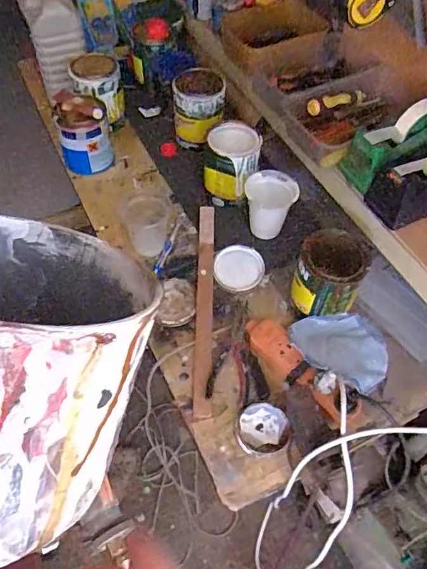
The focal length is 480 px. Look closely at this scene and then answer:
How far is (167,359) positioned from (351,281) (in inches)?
12.09

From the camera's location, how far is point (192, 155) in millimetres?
995

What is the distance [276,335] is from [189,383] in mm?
154

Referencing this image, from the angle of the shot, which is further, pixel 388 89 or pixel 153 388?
pixel 153 388

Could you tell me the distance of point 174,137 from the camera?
1022 mm

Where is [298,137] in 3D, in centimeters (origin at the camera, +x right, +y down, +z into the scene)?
(14.9, -25.7, 84.7)

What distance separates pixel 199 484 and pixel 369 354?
28.03 inches

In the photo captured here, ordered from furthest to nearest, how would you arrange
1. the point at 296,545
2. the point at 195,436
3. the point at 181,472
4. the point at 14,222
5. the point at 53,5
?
the point at 181,472, the point at 296,545, the point at 53,5, the point at 195,436, the point at 14,222

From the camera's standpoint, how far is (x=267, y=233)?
88.7cm

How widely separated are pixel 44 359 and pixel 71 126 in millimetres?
884

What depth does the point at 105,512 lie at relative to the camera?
20.6 centimetres

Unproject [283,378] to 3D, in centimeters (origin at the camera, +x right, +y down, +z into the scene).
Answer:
(10.6, 14.2, 72.9)

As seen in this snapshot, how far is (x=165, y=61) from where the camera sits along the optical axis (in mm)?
1093

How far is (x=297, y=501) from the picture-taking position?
118.6 centimetres

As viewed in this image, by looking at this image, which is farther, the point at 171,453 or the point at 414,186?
the point at 171,453

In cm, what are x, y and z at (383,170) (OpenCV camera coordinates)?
(26.5, -17.9, 75.5)

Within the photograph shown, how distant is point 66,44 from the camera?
1.008 meters

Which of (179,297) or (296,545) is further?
(296,545)

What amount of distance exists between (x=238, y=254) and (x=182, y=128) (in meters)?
0.308

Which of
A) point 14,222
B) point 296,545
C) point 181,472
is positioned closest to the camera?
point 14,222

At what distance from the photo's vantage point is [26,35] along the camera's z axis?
3.472 feet

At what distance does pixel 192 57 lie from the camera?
1.081 metres

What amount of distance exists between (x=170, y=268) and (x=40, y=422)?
74.5 cm
